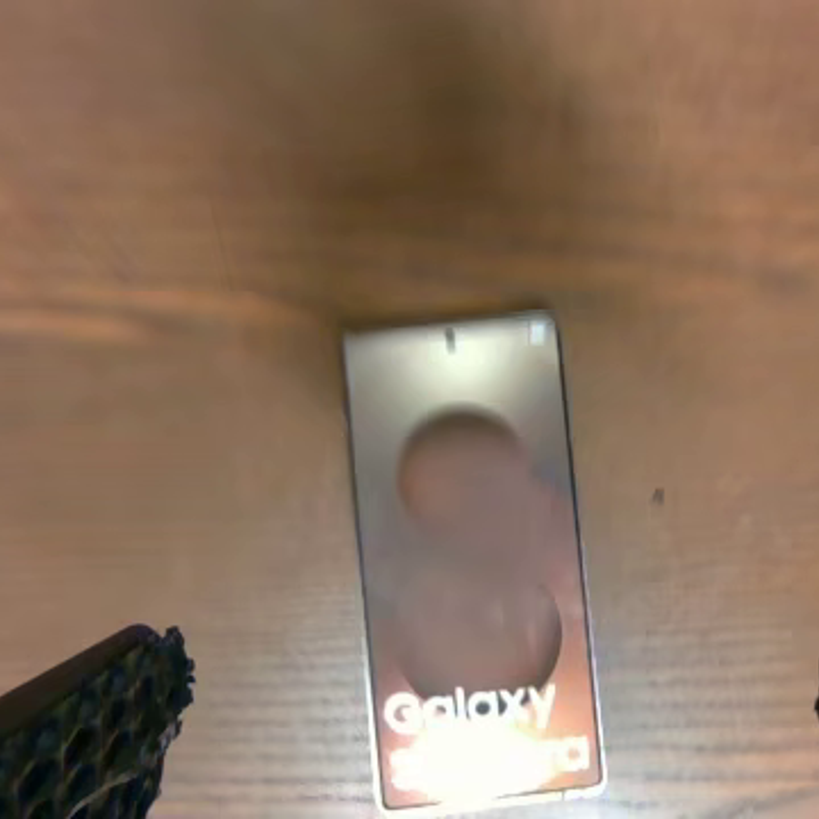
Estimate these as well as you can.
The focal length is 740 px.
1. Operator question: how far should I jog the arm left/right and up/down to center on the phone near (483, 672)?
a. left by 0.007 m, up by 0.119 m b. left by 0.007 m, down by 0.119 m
b. left by 0.007 m, down by 0.119 m
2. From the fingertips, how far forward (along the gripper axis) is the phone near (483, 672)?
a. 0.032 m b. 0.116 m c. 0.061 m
b. 0.116 m
